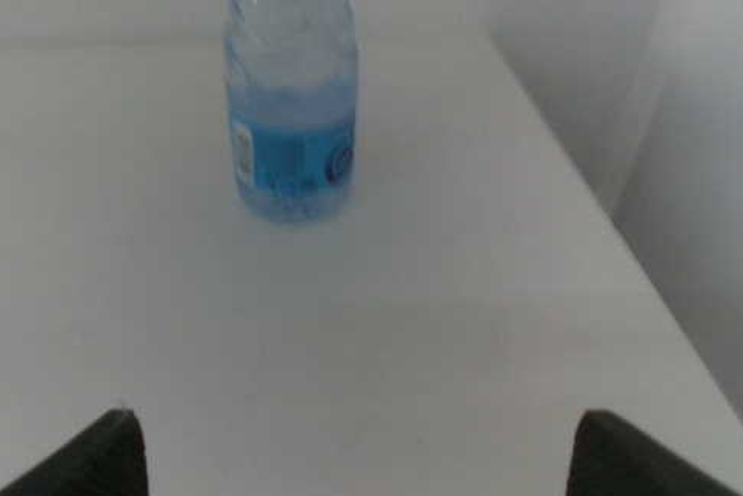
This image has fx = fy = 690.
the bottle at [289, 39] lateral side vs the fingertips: Left.
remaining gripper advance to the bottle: 227 mm.
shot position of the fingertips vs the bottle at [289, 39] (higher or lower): Lower.
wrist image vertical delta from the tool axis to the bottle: Up by 62 mm.
